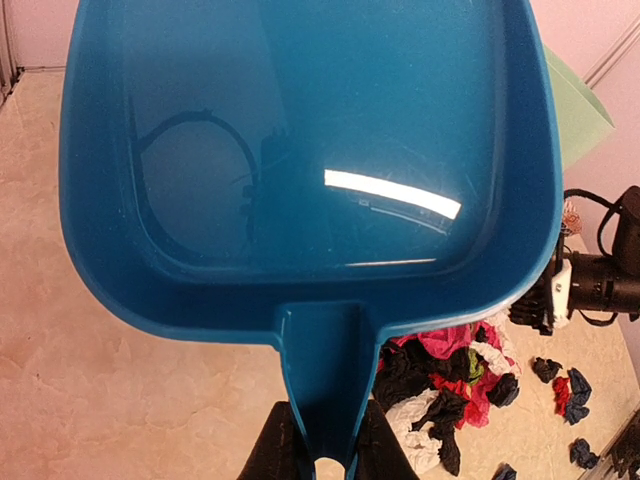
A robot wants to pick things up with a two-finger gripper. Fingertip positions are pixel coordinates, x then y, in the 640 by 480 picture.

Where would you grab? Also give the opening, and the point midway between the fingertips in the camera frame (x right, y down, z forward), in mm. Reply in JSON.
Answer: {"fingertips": [[543, 353], [547, 388]], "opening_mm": 55, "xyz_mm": [324, 188, 416]}

